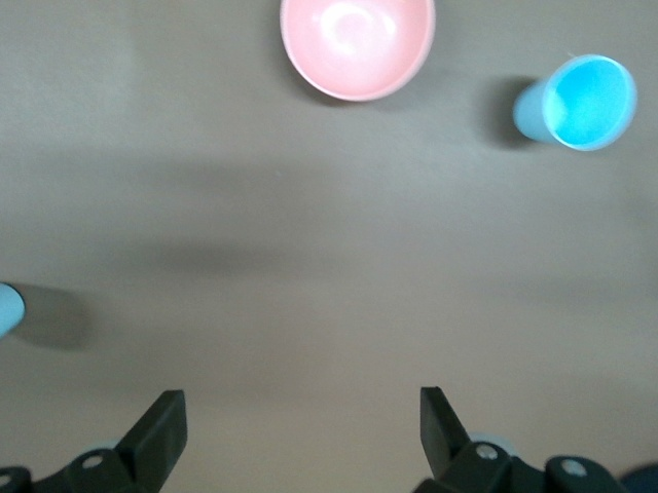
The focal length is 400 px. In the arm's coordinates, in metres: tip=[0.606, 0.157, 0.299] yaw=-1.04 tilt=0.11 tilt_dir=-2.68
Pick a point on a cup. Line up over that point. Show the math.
Cup: at (579, 108)
Where the gripper would land: (321, 242)
Gap right in the picture ≈ 0.261 m
Gap up in the picture ≈ 0.139 m
Picture right, in the arm's axes = (cos(yaw), sin(yaw)) = (cos(-1.04), sin(-1.04)) = (0.506, -0.862)
Picture up, in the arm's axes = (-sin(yaw), cos(yaw)) = (0.862, 0.506)
Move = gap right * picture right + gap up * picture up = 0.261 * (0.506, -0.862) + 0.139 * (0.862, 0.506) = (0.252, -0.155) m
Target = tip + move = (0.606, 0.157) + (0.252, -0.155) = (0.858, 0.002) m
Distance to move = sqrt(0.252^2 + (-0.155)^2) = 0.296 m
Lined up already (within 0.02 m)? 0.296 >= 0.02, so no
